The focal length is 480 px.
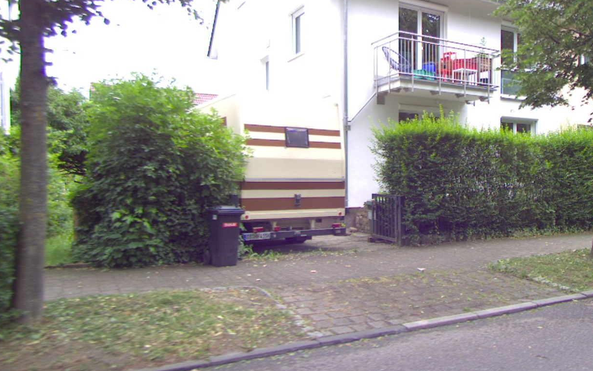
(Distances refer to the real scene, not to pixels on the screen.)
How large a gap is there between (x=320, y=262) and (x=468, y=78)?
9178mm

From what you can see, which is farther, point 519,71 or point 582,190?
point 582,190

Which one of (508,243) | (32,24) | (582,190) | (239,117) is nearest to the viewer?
(32,24)

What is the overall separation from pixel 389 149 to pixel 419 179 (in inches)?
36.0

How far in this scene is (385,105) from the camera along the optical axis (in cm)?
1298

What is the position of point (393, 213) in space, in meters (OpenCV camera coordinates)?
(2.06, 0.56, 9.93)

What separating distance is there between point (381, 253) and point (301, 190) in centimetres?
197

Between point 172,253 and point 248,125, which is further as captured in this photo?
point 248,125

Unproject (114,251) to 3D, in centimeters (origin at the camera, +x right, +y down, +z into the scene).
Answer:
(-272, 95, 754)

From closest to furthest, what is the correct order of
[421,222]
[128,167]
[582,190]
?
[128,167], [421,222], [582,190]

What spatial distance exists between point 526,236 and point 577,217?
295 centimetres

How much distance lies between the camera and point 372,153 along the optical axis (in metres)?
12.8

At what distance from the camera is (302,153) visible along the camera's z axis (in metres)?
9.33

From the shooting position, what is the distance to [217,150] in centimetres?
836

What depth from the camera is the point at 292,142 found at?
927 centimetres

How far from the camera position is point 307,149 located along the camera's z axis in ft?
30.9

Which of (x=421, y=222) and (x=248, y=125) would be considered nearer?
(x=248, y=125)

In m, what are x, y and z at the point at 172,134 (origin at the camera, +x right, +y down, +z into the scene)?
(-1.98, -0.79, 7.98)

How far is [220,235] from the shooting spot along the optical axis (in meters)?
7.84

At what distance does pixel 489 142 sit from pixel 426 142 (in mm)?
1846

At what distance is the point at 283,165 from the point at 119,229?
304 cm

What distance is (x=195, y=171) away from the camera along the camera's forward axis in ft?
26.1

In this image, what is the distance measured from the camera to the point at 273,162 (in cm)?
909
